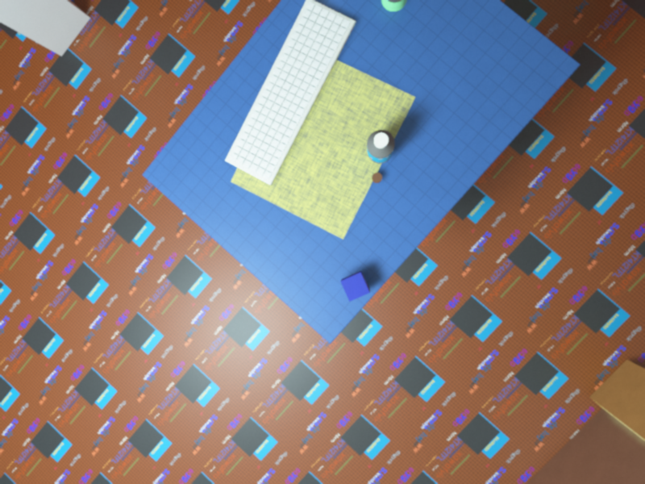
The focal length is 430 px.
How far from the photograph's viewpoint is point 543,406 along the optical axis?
5.806ft

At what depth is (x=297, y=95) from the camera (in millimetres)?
1037

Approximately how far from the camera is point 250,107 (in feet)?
3.51

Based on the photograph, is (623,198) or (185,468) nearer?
(623,198)

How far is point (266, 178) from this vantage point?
3.458ft

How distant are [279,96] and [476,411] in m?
1.50

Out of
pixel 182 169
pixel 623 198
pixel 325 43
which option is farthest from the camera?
pixel 623 198

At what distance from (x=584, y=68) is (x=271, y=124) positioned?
54.93 inches

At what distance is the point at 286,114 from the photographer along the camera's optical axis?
1041 mm

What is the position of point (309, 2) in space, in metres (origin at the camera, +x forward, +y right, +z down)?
(1.027, -0.031, -0.567)

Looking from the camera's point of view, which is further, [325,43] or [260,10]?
[260,10]

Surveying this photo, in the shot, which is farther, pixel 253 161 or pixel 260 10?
pixel 260 10

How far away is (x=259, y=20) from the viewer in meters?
1.86

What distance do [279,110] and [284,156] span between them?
0.355ft

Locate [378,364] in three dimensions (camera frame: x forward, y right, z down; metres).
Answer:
(1.842, 0.238, 0.518)

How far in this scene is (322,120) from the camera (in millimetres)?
1049

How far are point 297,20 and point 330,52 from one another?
4.47 inches

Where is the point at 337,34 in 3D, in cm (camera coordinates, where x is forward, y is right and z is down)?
(102.2, 3.5, -48.8)

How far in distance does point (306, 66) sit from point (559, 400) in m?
1.63

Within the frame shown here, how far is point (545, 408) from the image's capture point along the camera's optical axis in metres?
1.77

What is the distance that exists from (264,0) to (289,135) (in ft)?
3.73

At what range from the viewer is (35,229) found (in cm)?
200.8

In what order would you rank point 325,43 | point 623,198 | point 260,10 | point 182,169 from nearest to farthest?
point 325,43 → point 182,169 → point 623,198 → point 260,10
